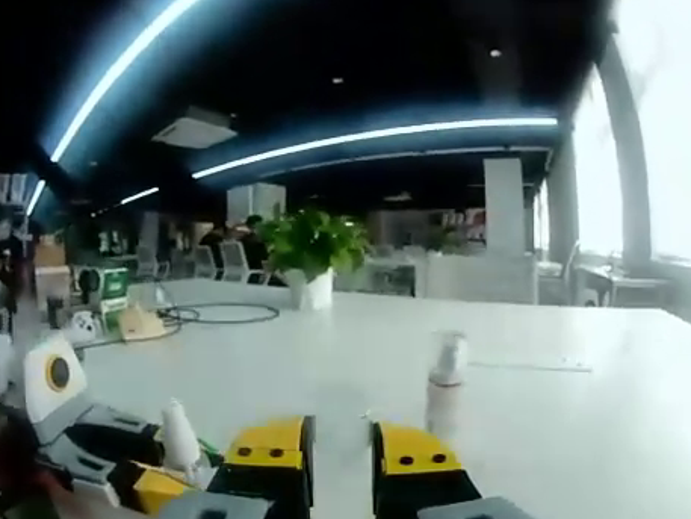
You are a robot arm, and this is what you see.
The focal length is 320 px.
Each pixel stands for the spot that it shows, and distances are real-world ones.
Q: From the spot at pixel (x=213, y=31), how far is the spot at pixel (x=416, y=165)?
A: Approx. 3.74m
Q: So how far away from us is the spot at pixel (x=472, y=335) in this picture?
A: Approx. 0.69m
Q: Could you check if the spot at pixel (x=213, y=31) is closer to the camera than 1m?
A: Nope
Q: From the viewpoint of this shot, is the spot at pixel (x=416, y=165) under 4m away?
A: Nope
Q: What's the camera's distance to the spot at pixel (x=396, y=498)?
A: Approx. 0.06m
